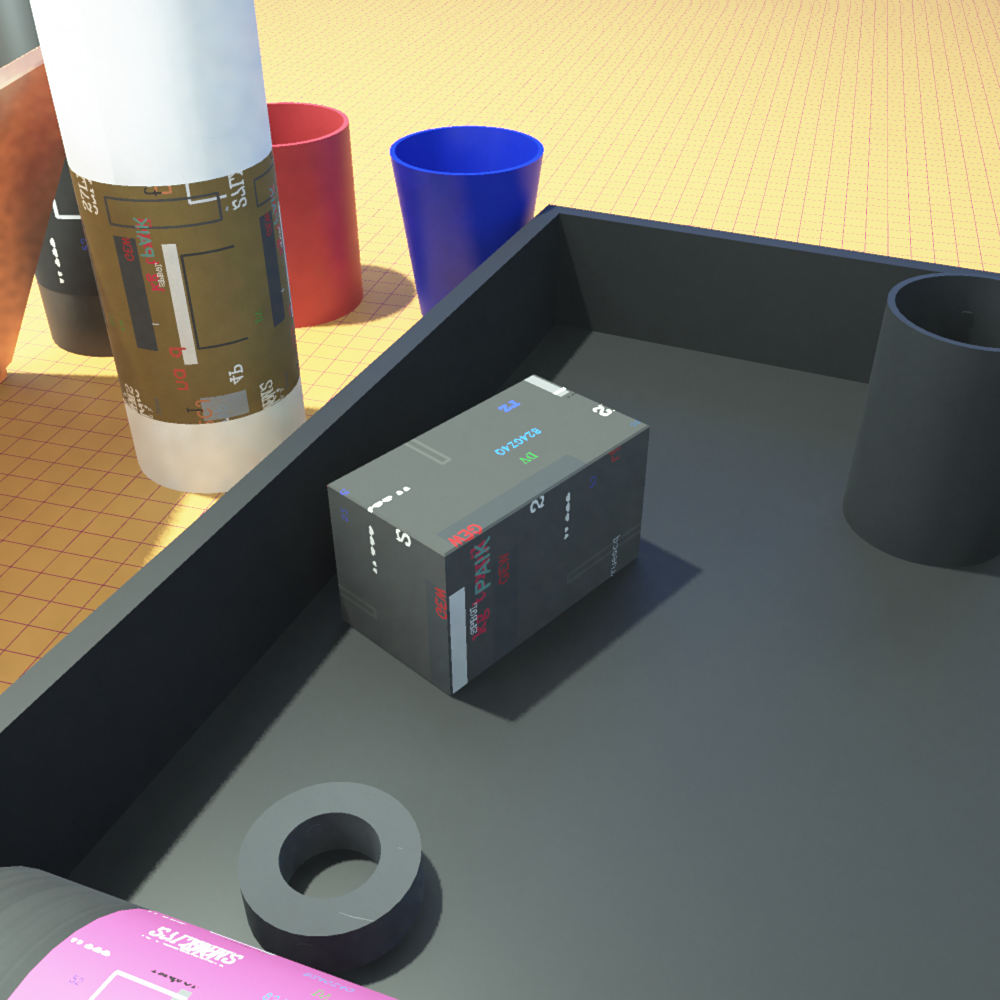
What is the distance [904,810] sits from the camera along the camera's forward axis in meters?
0.379

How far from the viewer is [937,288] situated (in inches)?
19.17

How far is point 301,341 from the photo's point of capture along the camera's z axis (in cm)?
67.4

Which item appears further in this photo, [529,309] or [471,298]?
[529,309]

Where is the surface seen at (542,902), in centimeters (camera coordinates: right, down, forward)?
(1.4, 12.9, 35.0)

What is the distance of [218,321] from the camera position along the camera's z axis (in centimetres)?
49.2

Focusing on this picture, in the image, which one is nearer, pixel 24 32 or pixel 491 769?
pixel 491 769

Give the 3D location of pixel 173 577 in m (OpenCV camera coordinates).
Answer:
(-0.112, 0.026, 0.374)

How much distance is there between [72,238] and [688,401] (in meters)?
0.357

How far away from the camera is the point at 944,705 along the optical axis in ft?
1.376

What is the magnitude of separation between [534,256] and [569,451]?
220mm

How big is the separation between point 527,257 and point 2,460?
0.300 meters

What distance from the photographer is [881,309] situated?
59.6cm

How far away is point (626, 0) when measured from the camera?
1.488 metres

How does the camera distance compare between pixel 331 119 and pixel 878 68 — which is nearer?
pixel 331 119

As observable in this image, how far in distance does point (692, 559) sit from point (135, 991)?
1.046 feet

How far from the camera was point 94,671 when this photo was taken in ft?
1.137
